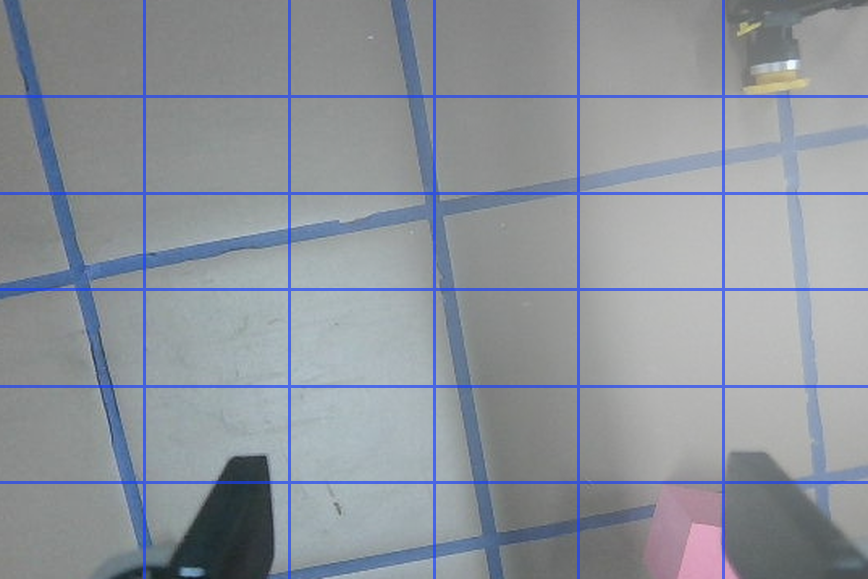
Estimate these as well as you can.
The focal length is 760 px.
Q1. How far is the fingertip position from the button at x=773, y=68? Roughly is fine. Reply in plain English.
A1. 39 centimeters from the fingertips.

